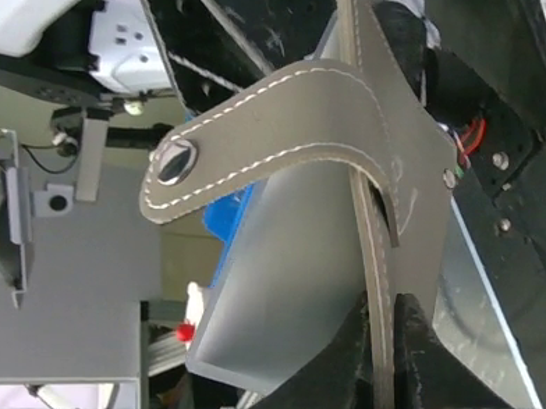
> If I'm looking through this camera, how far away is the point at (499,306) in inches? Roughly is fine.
about 19in
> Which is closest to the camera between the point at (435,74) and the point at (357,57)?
the point at (357,57)
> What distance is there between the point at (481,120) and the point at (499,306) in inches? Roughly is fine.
about 7in
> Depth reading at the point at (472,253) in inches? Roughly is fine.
about 20in
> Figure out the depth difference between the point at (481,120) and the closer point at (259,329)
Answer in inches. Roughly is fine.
about 15in
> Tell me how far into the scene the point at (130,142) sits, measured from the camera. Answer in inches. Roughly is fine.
about 59in
